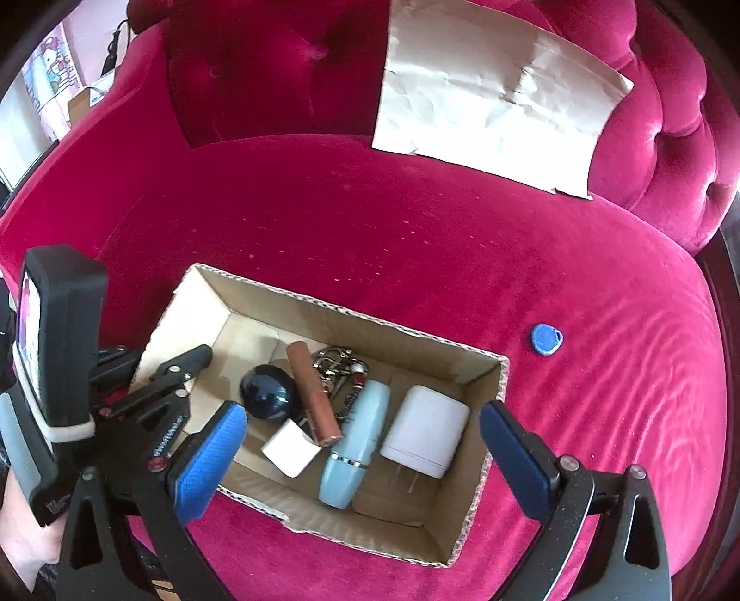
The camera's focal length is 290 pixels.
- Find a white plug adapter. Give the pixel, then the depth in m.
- [425, 432], 0.16 meters
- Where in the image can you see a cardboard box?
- [324, 306]
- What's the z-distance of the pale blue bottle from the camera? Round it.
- about 0.16 meters
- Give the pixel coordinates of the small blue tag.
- [546, 340]
